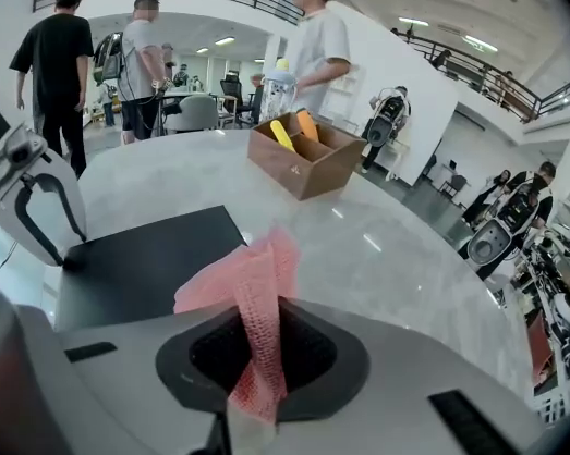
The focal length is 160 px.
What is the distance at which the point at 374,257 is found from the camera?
24.5 cm

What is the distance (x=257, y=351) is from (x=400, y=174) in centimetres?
400.4

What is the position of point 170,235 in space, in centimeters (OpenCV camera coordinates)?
(-13.0, 1.1, 16.1)

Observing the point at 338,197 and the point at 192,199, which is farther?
the point at 338,197

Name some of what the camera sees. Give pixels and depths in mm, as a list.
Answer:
- cloth (252,307): 82 mm
- brown cardboard box (305,160): 251 mm

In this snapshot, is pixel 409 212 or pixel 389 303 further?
pixel 409 212

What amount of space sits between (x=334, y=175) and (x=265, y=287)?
0.917 ft

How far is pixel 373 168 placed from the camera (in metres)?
3.214

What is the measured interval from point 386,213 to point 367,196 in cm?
6.2

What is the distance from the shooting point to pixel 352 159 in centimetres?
31.2

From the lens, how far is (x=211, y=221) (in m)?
0.192

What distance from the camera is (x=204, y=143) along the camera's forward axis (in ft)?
1.282

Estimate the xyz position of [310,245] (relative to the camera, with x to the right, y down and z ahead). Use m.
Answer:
(0.035, 0.025, 0.228)

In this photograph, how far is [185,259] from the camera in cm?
14.9

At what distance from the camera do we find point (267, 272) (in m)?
0.088

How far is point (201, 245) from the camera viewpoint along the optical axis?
165 mm

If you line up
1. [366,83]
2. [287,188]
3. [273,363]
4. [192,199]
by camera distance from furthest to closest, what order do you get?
[366,83] → [287,188] → [192,199] → [273,363]

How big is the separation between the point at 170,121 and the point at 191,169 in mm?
1127
